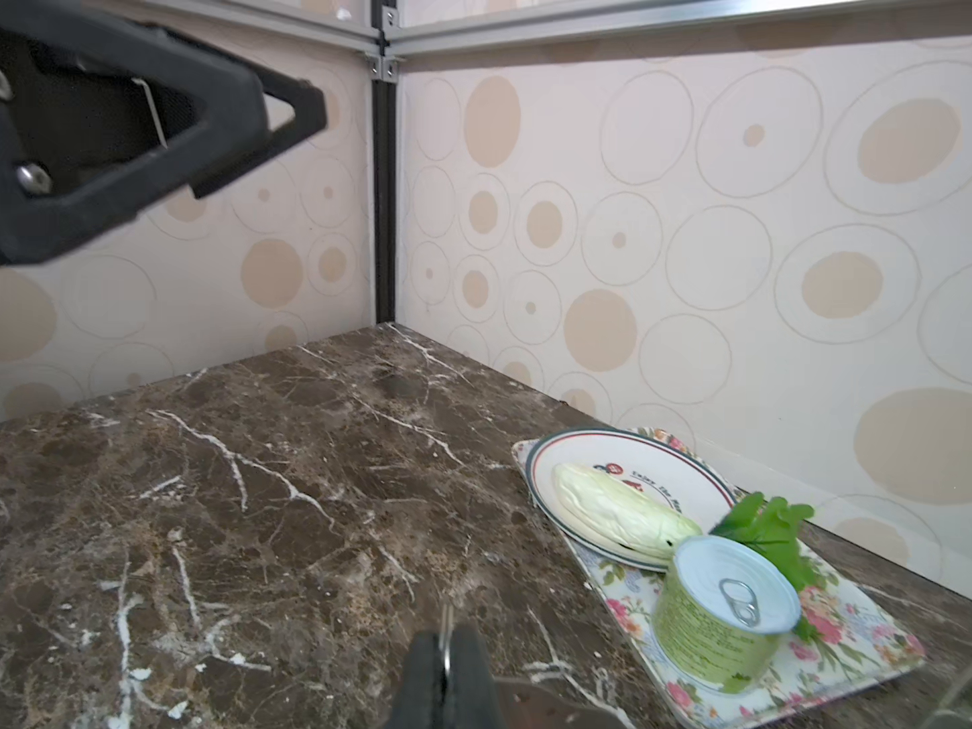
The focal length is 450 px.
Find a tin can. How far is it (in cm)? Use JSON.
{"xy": [724, 615], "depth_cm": 27.8}
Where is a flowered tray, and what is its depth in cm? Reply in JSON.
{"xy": [855, 648], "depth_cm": 33.2}
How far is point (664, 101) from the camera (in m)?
0.48
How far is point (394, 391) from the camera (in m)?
0.63
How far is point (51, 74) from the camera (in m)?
0.12
